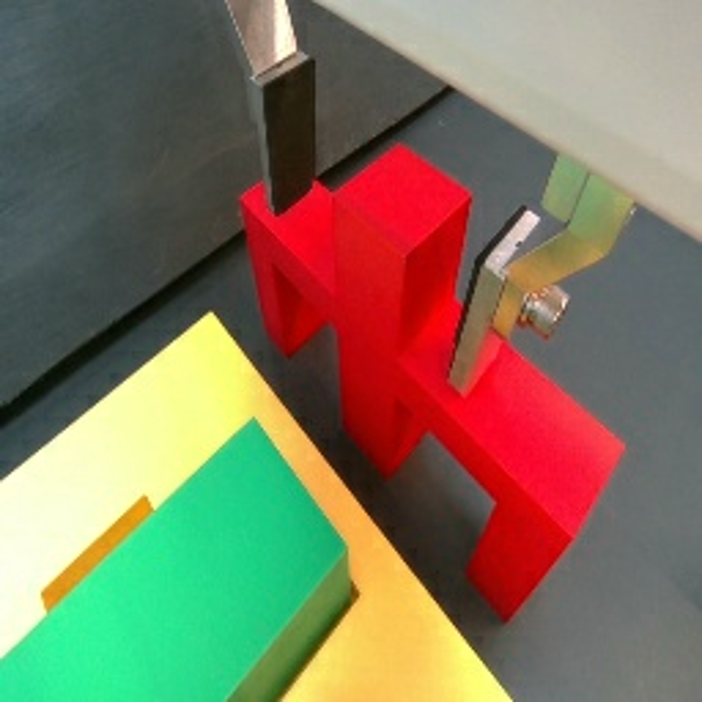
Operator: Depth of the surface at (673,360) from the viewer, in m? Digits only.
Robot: 0.221
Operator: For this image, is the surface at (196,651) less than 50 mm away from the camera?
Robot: Nope.
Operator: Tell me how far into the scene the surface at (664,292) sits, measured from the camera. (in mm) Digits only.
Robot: 243
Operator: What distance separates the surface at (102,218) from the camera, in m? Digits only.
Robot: 0.226
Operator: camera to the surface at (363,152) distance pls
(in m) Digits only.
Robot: 0.319
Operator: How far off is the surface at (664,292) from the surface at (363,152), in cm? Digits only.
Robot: 20.5
